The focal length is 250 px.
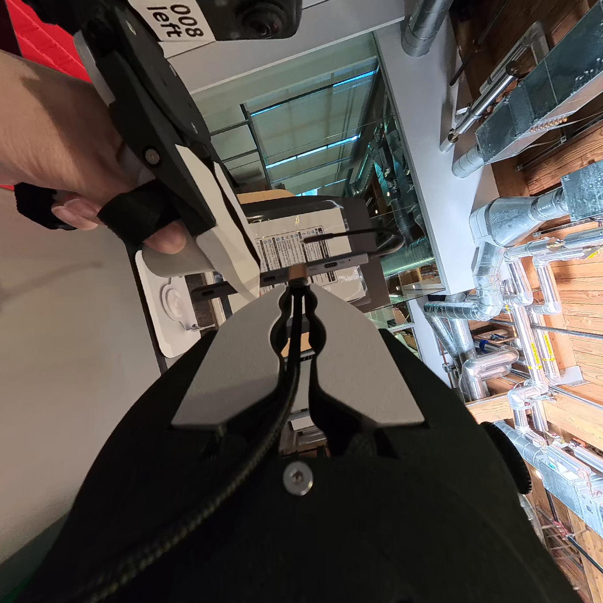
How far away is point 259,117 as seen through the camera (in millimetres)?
3979

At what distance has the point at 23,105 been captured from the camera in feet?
0.345

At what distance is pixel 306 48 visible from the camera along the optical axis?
8.532 feet

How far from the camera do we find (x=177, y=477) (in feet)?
0.165

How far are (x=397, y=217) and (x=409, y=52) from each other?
7.144 ft

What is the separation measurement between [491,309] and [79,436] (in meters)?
3.079

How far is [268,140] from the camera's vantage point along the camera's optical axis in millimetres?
4605

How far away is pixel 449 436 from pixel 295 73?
12.925ft

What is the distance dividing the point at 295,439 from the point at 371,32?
5610mm

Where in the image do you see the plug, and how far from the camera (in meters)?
(297,271), 0.151 meters

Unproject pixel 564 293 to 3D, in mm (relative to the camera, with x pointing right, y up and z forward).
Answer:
(2687, 79, 2582)

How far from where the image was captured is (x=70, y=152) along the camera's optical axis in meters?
0.115

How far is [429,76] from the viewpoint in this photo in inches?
104.92

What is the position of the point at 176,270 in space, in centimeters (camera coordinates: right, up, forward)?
(-7.5, 1.8, 15.2)

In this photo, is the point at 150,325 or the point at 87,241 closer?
the point at 87,241

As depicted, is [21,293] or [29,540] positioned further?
[21,293]

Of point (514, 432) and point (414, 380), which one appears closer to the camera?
point (414, 380)

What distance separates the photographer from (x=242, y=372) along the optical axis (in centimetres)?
7.8
